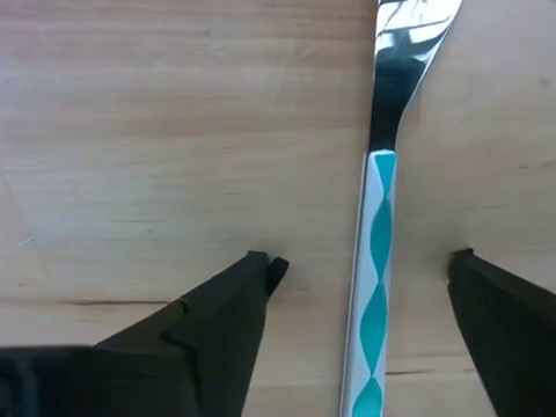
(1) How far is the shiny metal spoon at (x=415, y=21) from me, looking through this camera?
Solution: 7.7 centimetres.
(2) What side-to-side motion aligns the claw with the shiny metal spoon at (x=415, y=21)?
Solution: 0.7 centimetres to the right to line up with the shiny metal spoon at (x=415, y=21).
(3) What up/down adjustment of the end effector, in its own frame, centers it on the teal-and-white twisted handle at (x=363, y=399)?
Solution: Shift 4.9 centimetres down to line up.
